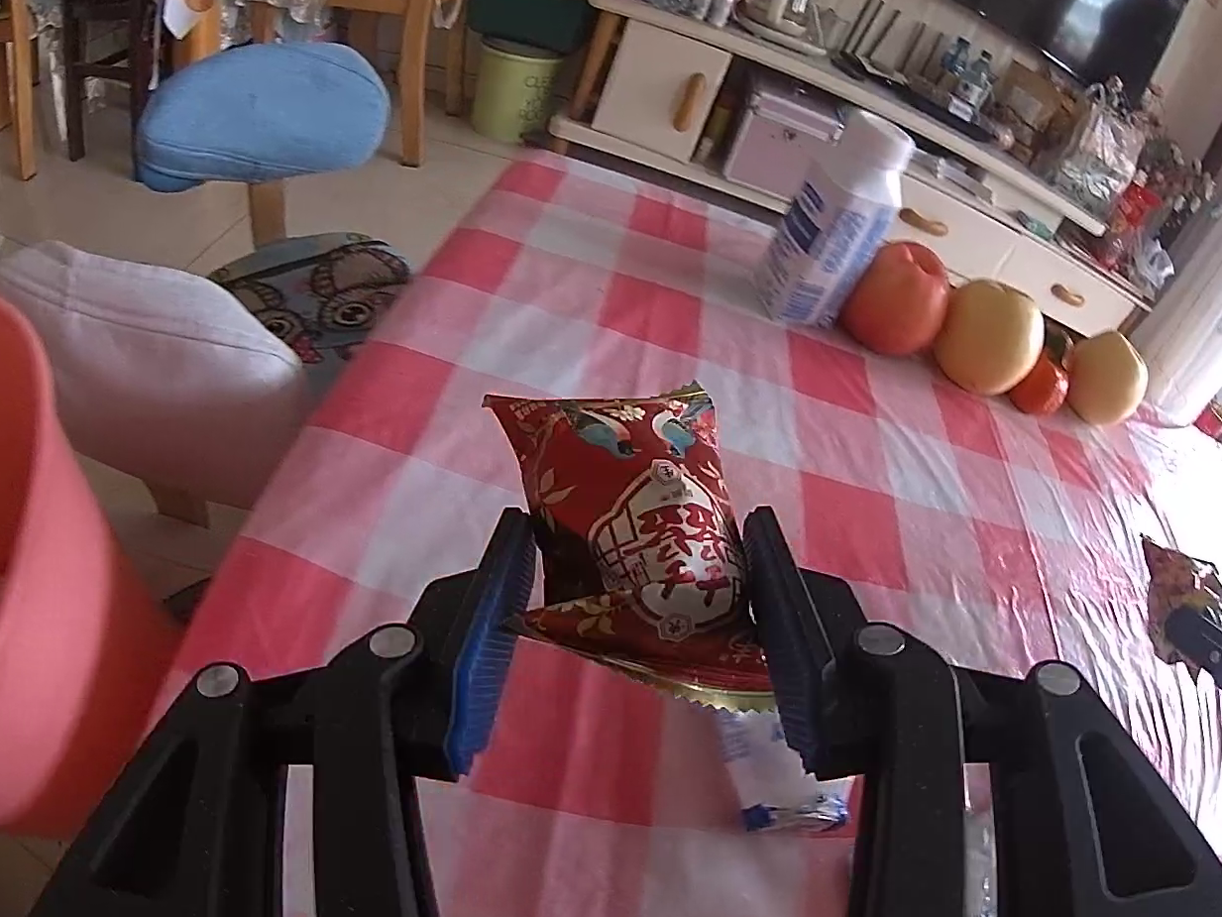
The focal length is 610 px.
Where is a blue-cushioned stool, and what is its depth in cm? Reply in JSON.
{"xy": [258, 115], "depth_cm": 44.0}
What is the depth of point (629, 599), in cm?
9.4
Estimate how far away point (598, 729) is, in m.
0.170
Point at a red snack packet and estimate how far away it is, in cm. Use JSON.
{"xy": [643, 558], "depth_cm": 9.7}
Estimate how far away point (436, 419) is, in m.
0.240
